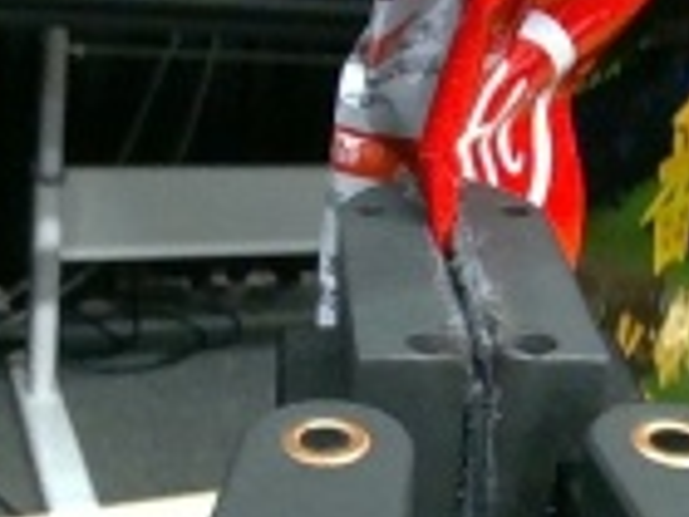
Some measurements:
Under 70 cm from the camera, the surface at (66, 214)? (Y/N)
N
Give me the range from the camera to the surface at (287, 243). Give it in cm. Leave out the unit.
183.4
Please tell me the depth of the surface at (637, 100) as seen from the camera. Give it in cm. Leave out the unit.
14.4
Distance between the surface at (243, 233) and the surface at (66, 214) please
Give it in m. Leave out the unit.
0.300
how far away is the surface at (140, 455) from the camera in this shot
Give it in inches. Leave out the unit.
64.7
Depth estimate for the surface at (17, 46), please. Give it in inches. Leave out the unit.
69.4
